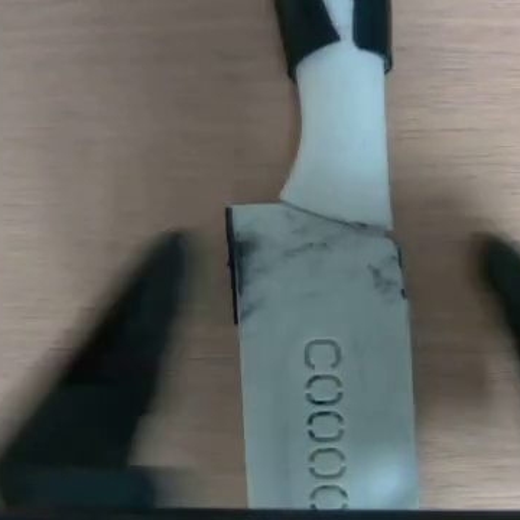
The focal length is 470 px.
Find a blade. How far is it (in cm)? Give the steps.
Pixel: (325, 332)
Endpoints: (241, 363), (409, 351)
Size in pixels = sqrt((409 - 241)**2 + (363 - 351)**2) = 168 px
Real size ~ 4.3 cm
Distance from the camera = focal length * real size / size in pixels = 470 * 4.3 / 168 = 12.0 cm
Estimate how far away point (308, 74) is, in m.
0.135
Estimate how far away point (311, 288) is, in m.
0.123
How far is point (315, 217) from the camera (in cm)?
12.7
